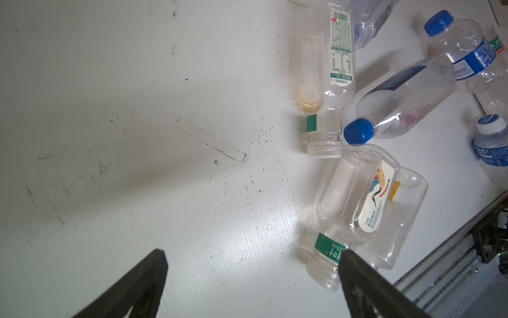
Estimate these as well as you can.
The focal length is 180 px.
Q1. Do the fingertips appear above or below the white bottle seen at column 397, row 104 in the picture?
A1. Below.

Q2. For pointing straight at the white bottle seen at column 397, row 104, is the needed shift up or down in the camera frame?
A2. Up.

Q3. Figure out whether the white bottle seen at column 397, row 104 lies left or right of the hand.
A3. Right.

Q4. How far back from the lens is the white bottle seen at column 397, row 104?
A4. 214 millimeters.

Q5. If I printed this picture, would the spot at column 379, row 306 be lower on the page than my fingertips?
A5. Yes.

